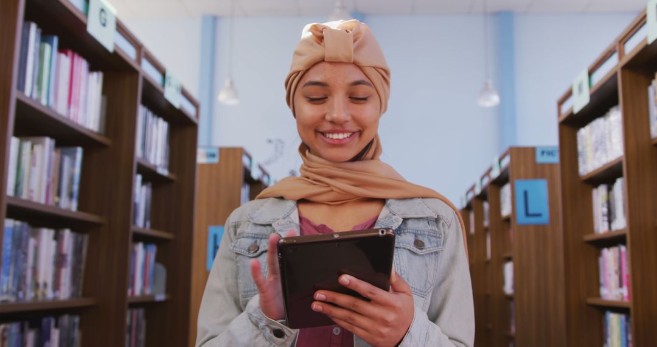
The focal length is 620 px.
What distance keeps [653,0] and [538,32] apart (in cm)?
683

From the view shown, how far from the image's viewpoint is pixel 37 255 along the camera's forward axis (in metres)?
2.39

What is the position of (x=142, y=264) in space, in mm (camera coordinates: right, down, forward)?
(-1040, 509, 3473)

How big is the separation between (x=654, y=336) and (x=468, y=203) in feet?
17.4

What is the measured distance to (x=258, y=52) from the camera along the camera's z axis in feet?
30.1

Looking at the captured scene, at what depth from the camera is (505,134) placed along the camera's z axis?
854 cm

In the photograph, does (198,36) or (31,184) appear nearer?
(31,184)

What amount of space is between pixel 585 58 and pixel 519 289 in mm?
5071

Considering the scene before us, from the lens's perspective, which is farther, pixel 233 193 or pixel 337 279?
pixel 233 193

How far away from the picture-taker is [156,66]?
3.36 metres

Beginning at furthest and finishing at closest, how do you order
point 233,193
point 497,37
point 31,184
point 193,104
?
point 497,37, point 233,193, point 193,104, point 31,184

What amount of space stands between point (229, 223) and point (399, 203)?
0.37 meters

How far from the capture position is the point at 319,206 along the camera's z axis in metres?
1.33

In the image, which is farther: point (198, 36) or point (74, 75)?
point (198, 36)

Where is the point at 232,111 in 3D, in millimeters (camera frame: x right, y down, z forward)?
(-1384, -892, 8969)

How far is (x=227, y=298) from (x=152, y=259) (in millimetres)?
2536

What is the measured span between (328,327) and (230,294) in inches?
8.1

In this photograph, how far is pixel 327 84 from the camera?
1.26 metres

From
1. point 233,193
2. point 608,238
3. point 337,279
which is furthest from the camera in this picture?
point 233,193

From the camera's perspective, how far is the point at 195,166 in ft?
12.8

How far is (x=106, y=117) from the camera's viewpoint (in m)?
2.97

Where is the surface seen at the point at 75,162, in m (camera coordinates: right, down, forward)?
(-1.09, -0.05, 2.67)

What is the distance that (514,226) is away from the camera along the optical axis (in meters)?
5.11
